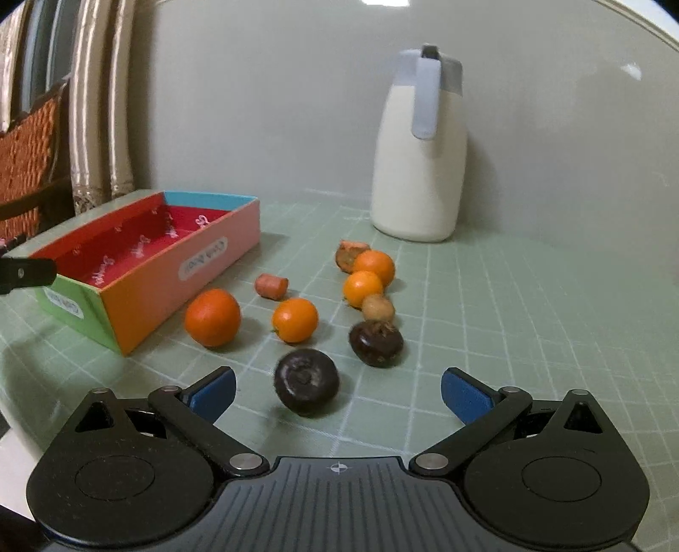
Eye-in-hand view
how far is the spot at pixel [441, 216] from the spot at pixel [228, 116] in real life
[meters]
0.481 m.
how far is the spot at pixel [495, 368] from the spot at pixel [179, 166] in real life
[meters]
0.754 m.
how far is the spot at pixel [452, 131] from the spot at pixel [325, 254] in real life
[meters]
0.226 m.
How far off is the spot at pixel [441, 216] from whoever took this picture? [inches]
15.7 in.
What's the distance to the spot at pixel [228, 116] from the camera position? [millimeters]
560 mm.
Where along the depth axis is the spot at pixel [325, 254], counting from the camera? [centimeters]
36.8 cm.
